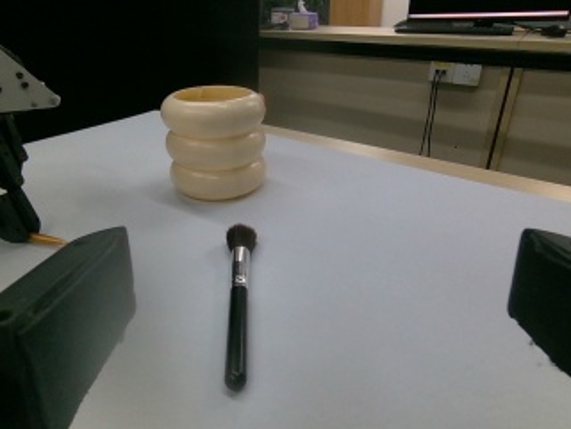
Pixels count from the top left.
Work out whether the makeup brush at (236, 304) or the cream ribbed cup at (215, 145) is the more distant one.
That would be the cream ribbed cup.
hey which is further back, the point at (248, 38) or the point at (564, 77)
The point at (248, 38) is further.
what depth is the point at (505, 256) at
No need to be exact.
It's 30 cm away.
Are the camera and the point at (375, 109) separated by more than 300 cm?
No.
